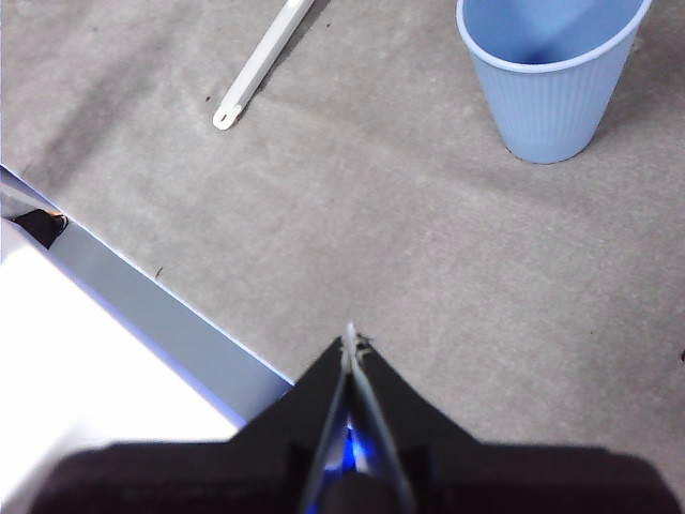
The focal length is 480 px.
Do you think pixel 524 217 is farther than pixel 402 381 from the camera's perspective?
Yes

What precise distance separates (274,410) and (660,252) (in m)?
0.257

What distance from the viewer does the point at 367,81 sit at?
0.371m

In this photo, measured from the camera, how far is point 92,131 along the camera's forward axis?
46.2 cm

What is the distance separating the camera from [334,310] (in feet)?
1.049

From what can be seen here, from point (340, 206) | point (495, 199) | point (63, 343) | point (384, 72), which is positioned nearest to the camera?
point (495, 199)

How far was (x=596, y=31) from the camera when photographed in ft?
0.879

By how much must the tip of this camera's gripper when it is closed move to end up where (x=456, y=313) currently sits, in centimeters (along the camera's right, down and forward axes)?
(6.4, 0.9, 15.8)

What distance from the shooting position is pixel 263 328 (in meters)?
0.333

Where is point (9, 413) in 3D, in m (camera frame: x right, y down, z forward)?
(-0.277, 0.129, 0.391)

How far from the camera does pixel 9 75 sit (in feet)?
1.783

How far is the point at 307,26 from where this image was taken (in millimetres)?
412

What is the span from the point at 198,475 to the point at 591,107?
25.9 centimetres

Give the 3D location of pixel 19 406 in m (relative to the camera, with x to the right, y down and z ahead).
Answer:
(-0.267, 0.122, 0.390)

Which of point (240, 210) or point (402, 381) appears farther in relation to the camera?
point (240, 210)

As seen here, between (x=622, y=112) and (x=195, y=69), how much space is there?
350 millimetres

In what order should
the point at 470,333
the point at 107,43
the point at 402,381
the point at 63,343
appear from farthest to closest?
1. the point at 107,43
2. the point at 63,343
3. the point at 470,333
4. the point at 402,381

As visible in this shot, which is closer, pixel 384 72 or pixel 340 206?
pixel 340 206

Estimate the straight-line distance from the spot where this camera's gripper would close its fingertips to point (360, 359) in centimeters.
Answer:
2.1

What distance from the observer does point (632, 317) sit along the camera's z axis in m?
0.260

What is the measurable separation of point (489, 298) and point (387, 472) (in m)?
0.221

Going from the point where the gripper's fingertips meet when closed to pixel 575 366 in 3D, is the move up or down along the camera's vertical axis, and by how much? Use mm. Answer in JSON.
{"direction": "down", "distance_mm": 34}

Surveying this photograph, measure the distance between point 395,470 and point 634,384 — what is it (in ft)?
0.736

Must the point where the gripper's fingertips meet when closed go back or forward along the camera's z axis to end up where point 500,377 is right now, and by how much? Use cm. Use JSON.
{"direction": "forward", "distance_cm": 13.9}

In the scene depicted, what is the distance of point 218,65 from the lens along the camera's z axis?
432 millimetres

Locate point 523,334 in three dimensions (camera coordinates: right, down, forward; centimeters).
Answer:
(9.8, 4.5, 27.6)

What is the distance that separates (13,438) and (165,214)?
21.3 cm
